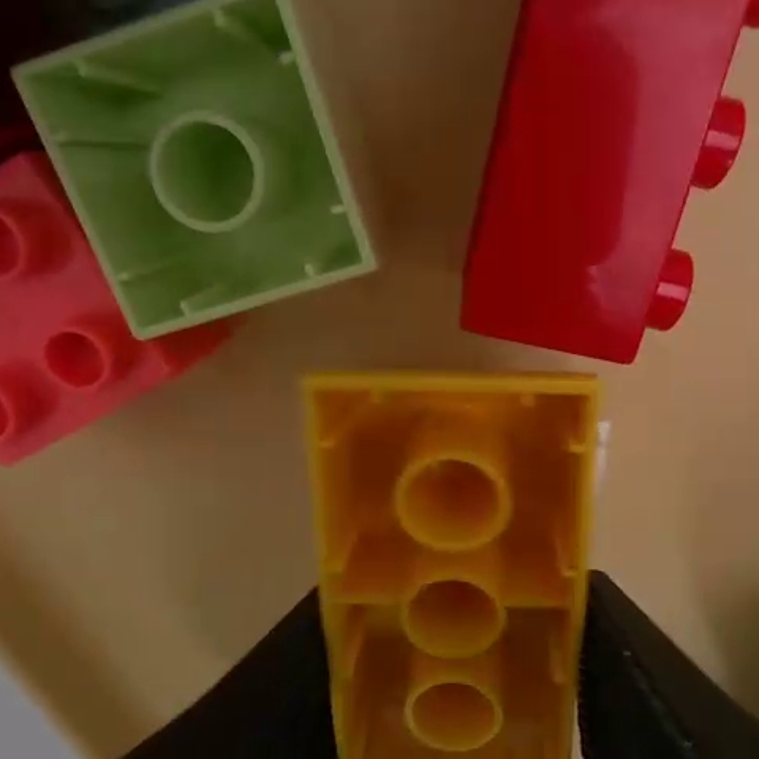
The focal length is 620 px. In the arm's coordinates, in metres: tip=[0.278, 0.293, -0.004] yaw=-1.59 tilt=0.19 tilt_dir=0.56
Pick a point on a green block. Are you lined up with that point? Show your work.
Green block: pixel (184, 125)
Where the gripper would land: (462, 609)
Gap right in the image ≈ -0.031 m
Gap up in the image ≈ 0.069 m
Image right, in the arm's axes = (cos(yaw), sin(yaw)) = (cos(-1.59), sin(-1.59)) = (-0.019, -1.000)
Image up, in the arm's axes = (-sin(yaw), cos(yaw)) = (1.000, -0.019)
Move = gap right × image right + gap up × image up = -0.031 × (-0.019, -1.000) + 0.069 × (1.000, -0.019) = (0.070, 0.030) m
Target = tip + move = (0.278, 0.293) + (0.070, 0.030) = (0.348, 0.323) m
Length of the move = √(0.070² + 0.030²) = 0.076 m
Lined up (within 0.02 m)? 0.076 ≥ 0.02, so no
